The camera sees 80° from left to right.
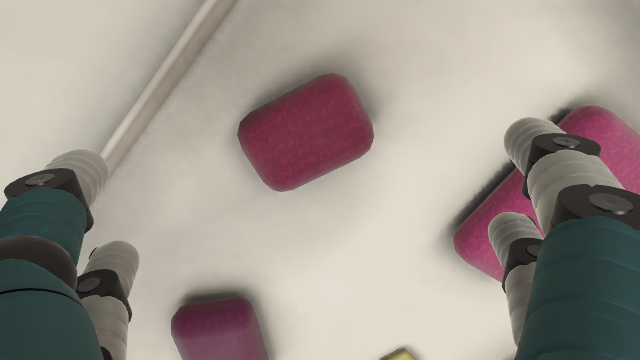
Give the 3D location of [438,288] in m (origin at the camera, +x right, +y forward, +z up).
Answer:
(0.089, 0.285, -0.081)

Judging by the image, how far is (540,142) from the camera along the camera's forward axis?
10.4 centimetres

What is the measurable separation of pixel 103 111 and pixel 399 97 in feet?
0.559

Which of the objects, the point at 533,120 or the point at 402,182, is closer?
the point at 533,120

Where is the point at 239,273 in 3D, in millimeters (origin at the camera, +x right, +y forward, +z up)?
(-57, 271, -67)

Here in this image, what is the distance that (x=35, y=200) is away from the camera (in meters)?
0.090

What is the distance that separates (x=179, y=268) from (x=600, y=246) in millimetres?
256

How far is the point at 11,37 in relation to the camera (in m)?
0.199

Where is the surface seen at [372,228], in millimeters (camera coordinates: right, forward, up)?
(36, 258, -33)

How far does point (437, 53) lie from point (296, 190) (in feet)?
0.377

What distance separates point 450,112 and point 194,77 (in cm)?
14.7

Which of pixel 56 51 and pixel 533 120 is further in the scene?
pixel 56 51

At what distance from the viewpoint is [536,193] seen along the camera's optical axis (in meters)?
0.093

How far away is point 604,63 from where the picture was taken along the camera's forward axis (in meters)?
0.214

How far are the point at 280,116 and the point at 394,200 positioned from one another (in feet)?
0.329

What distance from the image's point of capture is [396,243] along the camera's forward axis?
265mm

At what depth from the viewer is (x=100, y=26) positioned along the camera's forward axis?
0.199 m

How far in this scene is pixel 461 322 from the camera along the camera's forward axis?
0.303m

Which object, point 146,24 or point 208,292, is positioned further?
point 208,292

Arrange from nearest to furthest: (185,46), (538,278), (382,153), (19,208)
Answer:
(538,278) → (19,208) → (185,46) → (382,153)

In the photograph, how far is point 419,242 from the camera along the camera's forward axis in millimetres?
265

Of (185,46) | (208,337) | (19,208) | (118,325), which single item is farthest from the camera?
(208,337)

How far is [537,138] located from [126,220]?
0.778 feet
